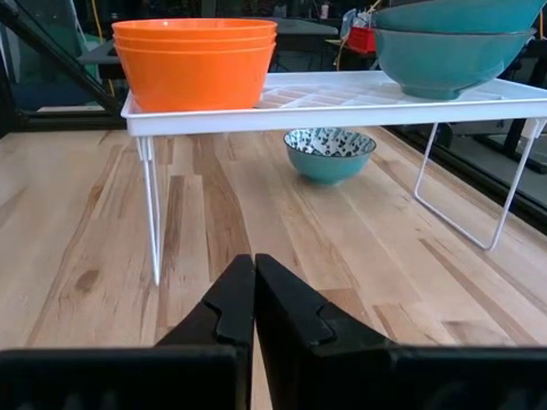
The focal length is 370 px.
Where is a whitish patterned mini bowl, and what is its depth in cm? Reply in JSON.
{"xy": [317, 144], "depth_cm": 52.1}
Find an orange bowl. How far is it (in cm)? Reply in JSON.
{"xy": [180, 80], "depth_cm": 25.7}
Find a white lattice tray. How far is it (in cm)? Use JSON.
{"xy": [299, 92], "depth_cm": 34.7}
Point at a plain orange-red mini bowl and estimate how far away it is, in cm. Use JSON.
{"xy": [258, 41], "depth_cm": 25.8}
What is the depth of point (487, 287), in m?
0.325
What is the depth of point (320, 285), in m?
0.329
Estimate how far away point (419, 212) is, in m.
0.438
